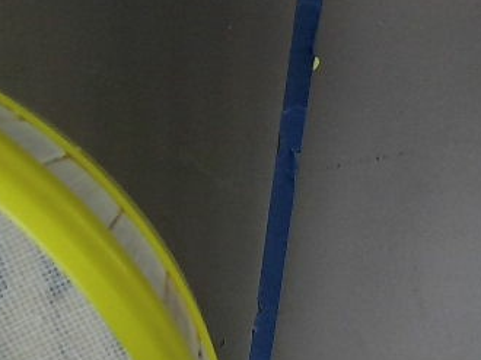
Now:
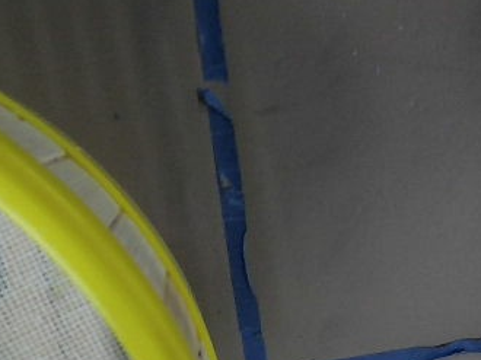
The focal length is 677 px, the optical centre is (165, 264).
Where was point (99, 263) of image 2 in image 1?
moved
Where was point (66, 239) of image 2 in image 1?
moved
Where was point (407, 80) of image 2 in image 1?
out of view
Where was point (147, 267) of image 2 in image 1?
moved
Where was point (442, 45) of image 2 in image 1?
out of view
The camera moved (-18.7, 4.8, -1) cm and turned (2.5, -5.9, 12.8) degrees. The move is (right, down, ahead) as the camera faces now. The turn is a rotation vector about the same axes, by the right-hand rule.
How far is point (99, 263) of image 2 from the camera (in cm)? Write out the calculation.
In image 1: it moved, so can't triangulate
Depth ~ 10.3 cm
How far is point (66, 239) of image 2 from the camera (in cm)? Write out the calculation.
In image 1: it moved, so can't triangulate
Depth ~ 10.1 cm
